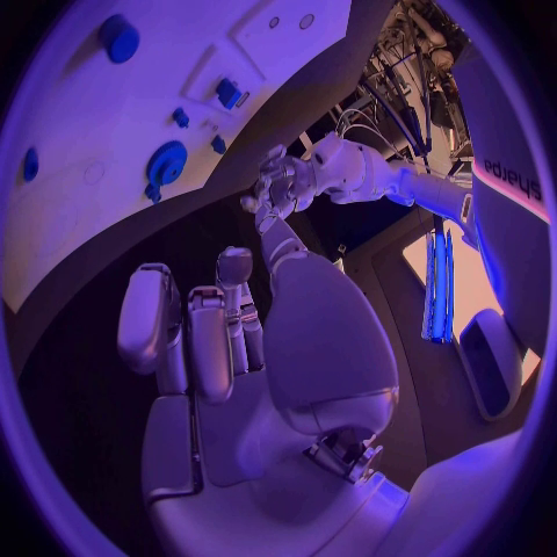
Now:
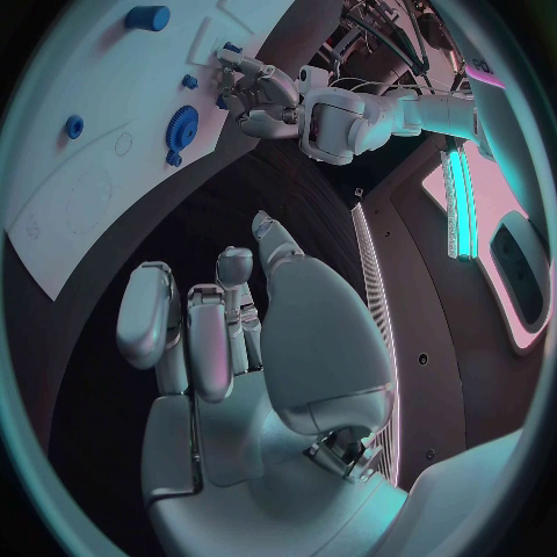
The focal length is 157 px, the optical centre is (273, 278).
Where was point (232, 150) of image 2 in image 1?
[223, 188]
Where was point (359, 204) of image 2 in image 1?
[340, 260]
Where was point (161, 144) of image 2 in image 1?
[141, 176]
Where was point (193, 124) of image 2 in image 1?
[179, 163]
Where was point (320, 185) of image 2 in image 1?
[306, 235]
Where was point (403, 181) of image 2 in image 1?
[385, 246]
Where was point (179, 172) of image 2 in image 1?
[160, 203]
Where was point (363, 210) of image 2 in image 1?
[344, 266]
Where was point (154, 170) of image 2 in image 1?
[131, 200]
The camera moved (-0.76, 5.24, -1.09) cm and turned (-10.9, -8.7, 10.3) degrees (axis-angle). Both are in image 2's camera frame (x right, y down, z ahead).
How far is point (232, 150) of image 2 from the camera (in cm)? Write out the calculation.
Same point in image 1: (223, 188)
Lens distortion: too large to triangulate
Depth ≈ 47.1 cm
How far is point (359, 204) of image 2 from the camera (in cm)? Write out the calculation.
Same point in image 1: (340, 260)
Lens distortion: too large to triangulate
Depth ≈ 287.3 cm
